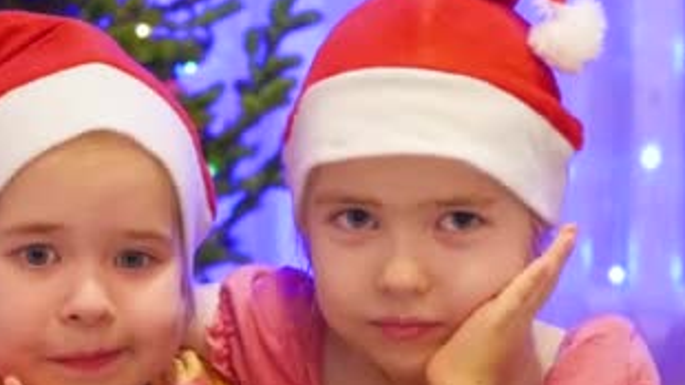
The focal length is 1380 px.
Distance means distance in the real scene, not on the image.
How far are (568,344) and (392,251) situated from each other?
271 mm

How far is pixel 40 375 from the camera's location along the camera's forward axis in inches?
51.5

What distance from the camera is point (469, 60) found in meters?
1.36

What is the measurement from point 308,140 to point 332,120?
41 mm

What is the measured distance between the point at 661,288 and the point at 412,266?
1.91 meters

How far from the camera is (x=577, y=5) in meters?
1.39

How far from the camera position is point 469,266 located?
135 centimetres

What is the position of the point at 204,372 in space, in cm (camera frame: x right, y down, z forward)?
(-15, 20, 151)

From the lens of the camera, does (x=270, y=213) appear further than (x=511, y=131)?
Yes

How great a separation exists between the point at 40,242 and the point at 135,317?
115 millimetres

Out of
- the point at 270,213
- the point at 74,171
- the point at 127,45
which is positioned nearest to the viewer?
the point at 74,171

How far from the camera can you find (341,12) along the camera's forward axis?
2979 mm

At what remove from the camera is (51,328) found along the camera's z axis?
1279 mm

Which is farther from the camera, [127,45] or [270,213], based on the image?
[270,213]

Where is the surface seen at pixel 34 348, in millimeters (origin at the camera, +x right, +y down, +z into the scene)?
(-291, 147, 1290)

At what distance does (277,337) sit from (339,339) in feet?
0.23

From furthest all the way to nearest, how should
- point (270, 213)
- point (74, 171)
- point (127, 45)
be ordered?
point (270, 213), point (127, 45), point (74, 171)

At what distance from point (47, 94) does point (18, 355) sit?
25 cm

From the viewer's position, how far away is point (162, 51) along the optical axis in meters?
2.26

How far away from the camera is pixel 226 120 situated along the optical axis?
2670 millimetres

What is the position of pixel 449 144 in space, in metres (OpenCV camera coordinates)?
(0.10, -0.05, 1.32)

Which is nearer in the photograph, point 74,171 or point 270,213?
point 74,171

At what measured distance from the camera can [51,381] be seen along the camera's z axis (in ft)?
4.29
